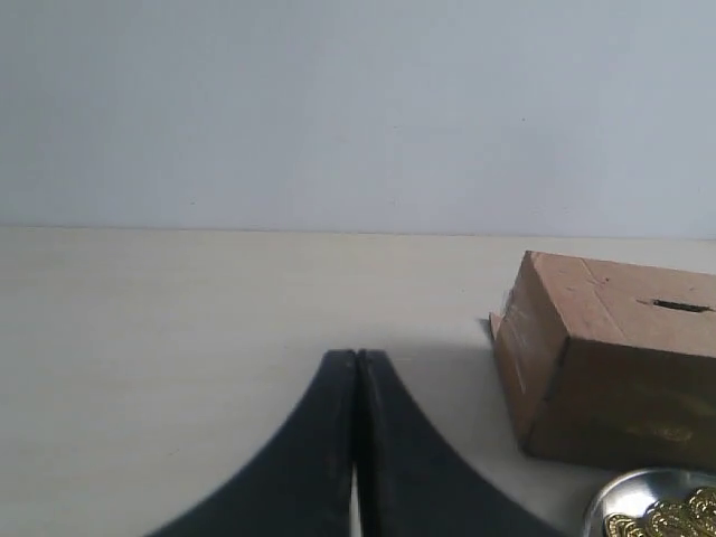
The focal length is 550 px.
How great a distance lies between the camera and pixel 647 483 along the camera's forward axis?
1.214 ft

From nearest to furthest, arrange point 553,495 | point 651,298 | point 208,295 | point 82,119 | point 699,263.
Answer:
point 553,495, point 651,298, point 208,295, point 82,119, point 699,263

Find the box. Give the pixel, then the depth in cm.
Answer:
(610, 358), 35.5 cm

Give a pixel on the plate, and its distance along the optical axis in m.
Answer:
(614, 507), 0.353 m

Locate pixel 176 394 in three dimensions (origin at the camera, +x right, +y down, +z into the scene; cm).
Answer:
(-13.4, 11.3, 41.3)

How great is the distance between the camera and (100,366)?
1.419ft

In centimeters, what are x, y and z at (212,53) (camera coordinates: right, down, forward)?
(-15.3, -20.2, 59.0)

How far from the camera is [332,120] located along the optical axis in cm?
65.0

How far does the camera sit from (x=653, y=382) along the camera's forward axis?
36.1 centimetres

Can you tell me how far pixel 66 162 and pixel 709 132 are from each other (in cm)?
82.3

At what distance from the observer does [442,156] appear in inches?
27.56

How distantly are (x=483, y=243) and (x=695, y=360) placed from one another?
401 millimetres

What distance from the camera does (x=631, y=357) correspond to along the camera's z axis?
1.161ft

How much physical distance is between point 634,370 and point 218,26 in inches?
19.63

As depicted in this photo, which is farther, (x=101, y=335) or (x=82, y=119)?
(x=82, y=119)

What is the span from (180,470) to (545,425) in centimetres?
24.3

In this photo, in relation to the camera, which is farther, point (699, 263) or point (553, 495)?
point (699, 263)

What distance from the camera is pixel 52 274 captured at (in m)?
0.55

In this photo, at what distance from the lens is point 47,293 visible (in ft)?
1.70
